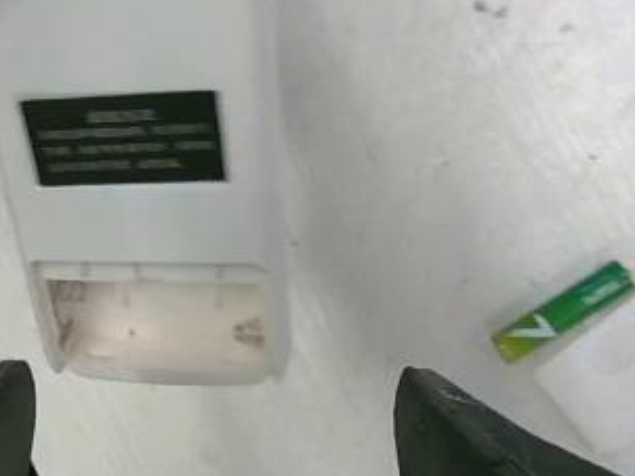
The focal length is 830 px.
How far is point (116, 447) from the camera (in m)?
0.301
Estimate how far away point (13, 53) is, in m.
0.144
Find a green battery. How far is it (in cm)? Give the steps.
Location: (606, 285)
Edge pixels: (500, 350), (627, 273)
Size in pixels = √((627 − 500)² + (350 − 273)²) = 149 px
Real size ≈ 4.2 cm
Depth = focal length × real size ÷ size in pixels = 830 × 4.2 ÷ 149 = 23.4 cm
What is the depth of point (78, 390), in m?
0.304
